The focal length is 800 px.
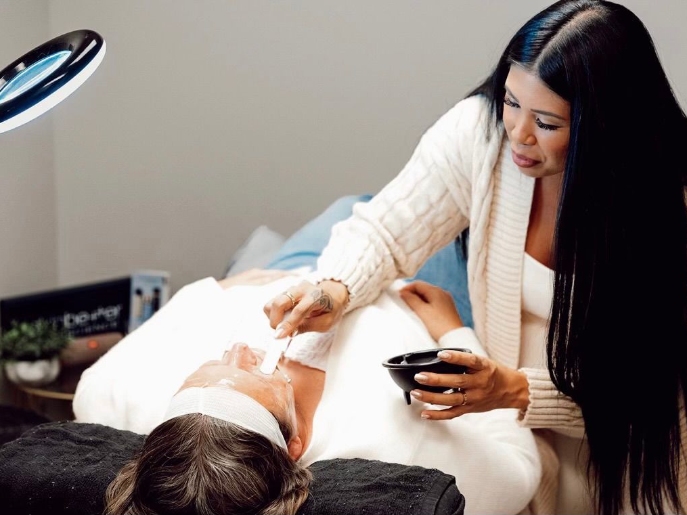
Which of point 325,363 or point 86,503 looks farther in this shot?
point 325,363

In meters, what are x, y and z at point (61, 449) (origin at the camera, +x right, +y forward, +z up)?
(-0.47, 1.33, -0.32)

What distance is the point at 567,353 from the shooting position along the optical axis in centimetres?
146

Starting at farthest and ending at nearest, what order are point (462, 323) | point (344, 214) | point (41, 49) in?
point (344, 214) → point (462, 323) → point (41, 49)

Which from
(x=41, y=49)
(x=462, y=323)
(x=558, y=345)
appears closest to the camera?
(x=41, y=49)

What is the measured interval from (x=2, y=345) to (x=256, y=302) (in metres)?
1.15

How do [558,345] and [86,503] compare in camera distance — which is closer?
[86,503]

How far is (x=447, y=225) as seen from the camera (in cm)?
179

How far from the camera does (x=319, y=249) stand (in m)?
2.21

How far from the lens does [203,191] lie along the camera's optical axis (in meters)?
2.81

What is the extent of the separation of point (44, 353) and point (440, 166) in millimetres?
1454

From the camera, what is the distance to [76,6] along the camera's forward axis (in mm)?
2687

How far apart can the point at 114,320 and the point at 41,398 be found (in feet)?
1.16

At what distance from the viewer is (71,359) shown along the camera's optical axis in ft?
8.53

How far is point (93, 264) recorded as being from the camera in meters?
2.92

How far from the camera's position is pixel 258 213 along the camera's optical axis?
2811 mm

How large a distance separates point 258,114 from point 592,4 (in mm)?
1546

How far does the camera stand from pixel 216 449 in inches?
45.8

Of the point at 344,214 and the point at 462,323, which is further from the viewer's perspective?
the point at 344,214

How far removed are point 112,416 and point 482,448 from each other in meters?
0.72

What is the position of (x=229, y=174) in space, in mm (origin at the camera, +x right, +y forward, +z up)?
(-399, 2790, 291)

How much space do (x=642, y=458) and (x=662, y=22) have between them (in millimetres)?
1426

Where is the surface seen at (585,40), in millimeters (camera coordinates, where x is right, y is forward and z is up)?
(395, 1306, 354)
